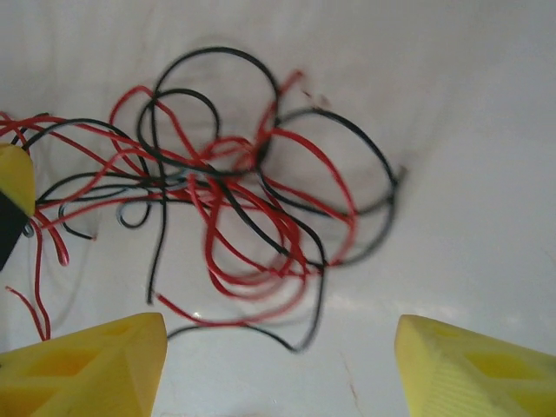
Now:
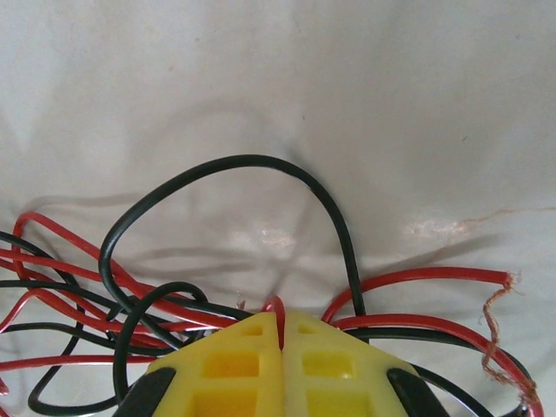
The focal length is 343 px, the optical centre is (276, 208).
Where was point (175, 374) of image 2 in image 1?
on the gripper
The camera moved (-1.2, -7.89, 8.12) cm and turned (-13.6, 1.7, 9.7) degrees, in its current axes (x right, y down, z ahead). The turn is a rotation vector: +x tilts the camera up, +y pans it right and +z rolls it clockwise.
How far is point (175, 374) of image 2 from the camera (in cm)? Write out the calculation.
Match in image 1: it moves with the camera, so can't triangulate
Depth by eye ≈ 6.2 cm
